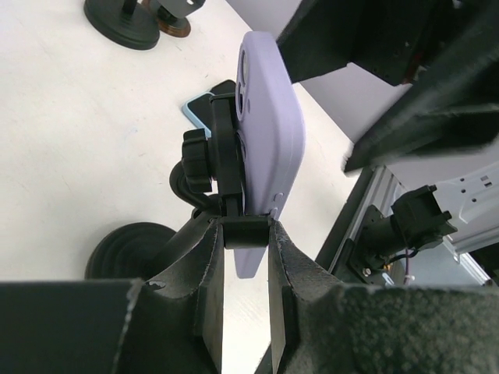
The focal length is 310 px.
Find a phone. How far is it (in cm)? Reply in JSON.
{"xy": [270, 126], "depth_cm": 10.7}
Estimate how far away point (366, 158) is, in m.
0.122
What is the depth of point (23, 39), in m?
0.356
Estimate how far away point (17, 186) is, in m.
0.277
